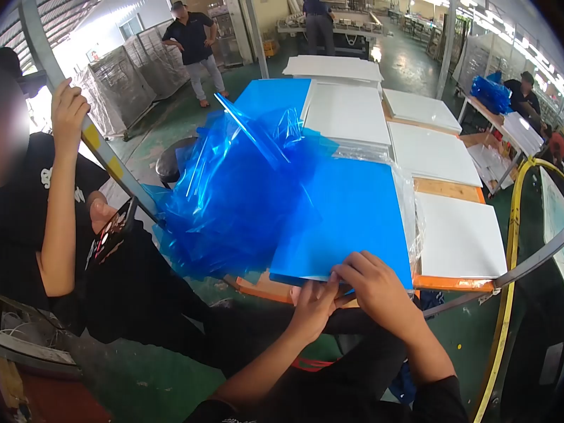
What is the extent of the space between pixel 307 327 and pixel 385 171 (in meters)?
0.419

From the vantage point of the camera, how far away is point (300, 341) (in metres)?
0.300

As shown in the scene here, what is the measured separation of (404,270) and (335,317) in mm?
564

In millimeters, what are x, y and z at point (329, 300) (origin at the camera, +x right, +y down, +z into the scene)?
(73, 135, 304)

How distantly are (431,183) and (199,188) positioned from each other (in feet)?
2.129

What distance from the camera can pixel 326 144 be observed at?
0.495 m

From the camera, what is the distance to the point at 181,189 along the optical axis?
17.93 inches

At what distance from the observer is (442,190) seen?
1.779 feet

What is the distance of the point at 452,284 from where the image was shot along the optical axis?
0.405 metres

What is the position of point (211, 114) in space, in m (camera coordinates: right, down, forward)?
(-0.180, -0.255, 0.504)

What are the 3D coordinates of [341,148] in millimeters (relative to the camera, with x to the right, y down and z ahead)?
(159, -167, 542)

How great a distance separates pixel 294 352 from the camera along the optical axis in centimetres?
30.1

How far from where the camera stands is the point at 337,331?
79.9 cm

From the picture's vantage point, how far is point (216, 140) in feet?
1.513

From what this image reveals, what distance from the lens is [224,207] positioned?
0.419 m

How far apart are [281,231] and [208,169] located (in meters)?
0.211
